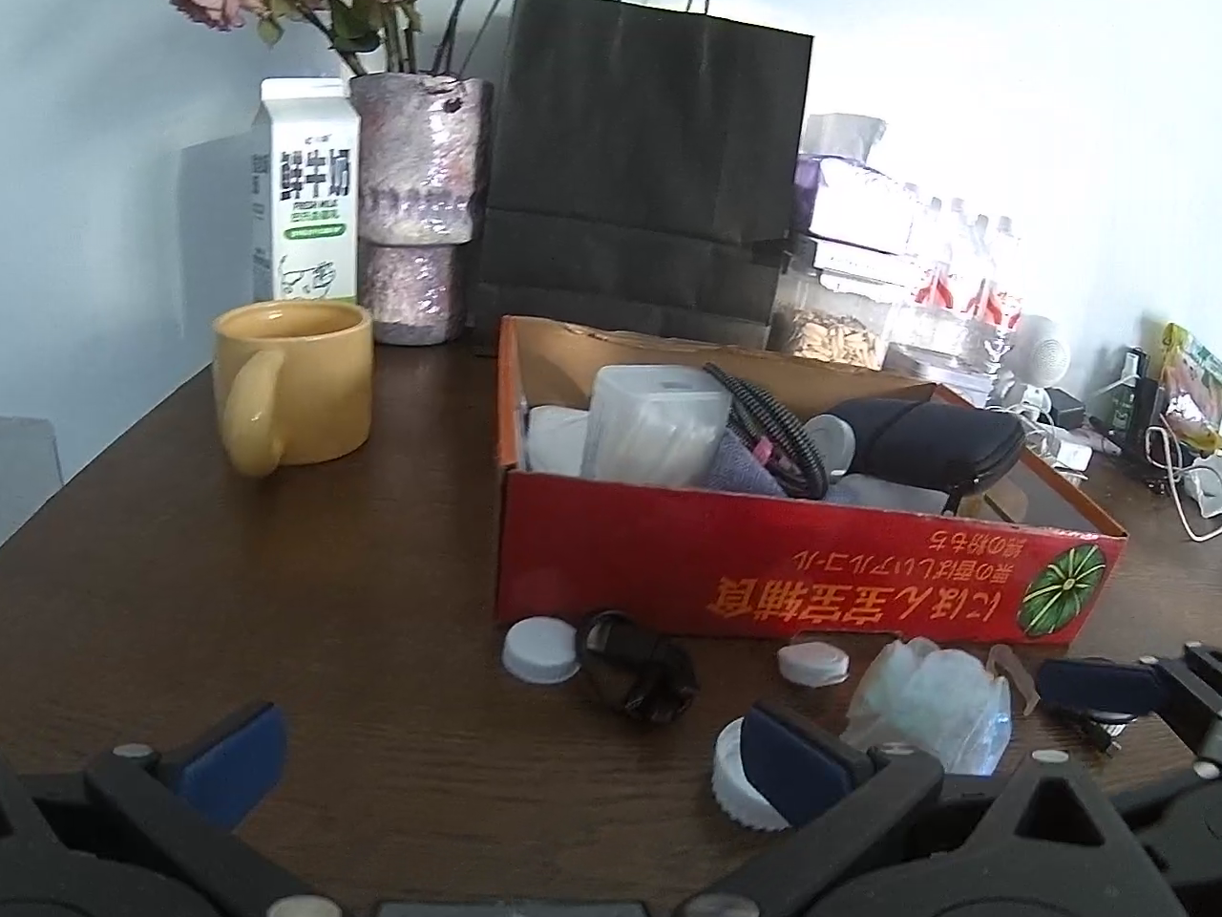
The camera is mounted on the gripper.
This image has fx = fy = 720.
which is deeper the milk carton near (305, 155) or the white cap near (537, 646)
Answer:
The milk carton.
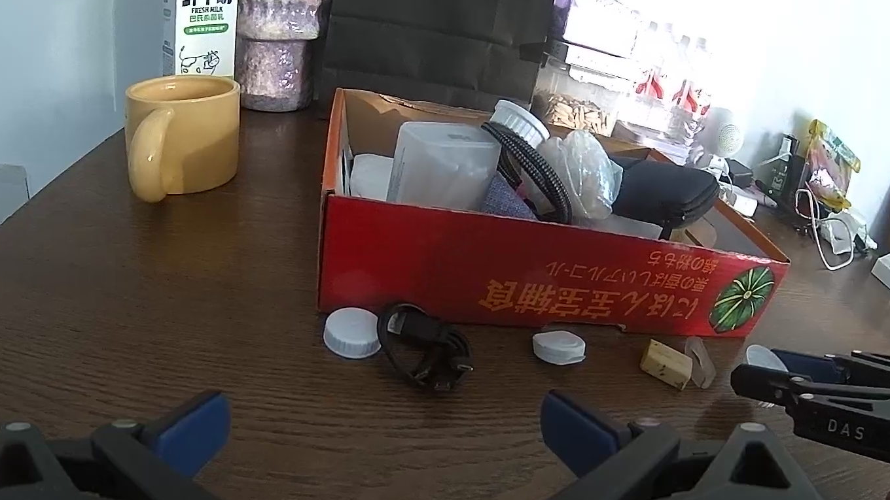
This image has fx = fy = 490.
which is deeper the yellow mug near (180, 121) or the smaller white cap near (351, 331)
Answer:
The yellow mug.
